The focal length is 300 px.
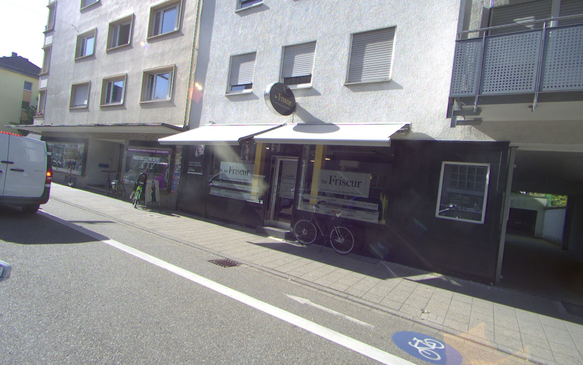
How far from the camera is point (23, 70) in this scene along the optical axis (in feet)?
142

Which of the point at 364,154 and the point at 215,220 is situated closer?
the point at 215,220

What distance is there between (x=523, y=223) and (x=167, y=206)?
28.0m

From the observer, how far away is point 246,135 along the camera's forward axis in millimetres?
7883

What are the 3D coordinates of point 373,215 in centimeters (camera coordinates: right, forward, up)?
(199, 734, -59)

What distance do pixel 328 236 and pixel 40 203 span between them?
7.07 metres

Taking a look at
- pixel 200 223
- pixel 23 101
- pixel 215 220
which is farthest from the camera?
pixel 23 101

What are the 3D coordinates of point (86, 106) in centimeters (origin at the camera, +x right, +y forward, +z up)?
(-1122, 1632, 438)

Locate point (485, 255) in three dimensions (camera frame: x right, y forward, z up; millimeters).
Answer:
(3900, 6049, -1265)

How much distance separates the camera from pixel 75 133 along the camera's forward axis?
1681 cm

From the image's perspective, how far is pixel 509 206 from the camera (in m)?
6.14

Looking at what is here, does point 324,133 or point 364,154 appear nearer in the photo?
point 324,133

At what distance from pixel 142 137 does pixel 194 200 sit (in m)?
4.42

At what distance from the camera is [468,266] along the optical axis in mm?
6215

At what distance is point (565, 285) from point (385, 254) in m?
4.19

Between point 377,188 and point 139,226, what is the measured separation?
8.51 meters

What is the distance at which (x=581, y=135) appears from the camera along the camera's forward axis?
5.41 meters

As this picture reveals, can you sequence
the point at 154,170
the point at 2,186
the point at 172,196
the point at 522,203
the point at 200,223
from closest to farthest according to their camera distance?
1. the point at 2,186
2. the point at 200,223
3. the point at 172,196
4. the point at 154,170
5. the point at 522,203

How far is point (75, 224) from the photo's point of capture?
7380mm

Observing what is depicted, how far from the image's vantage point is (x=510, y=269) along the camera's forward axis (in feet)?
26.7

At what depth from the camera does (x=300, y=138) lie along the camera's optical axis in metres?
6.81

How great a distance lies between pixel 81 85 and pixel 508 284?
2122 centimetres
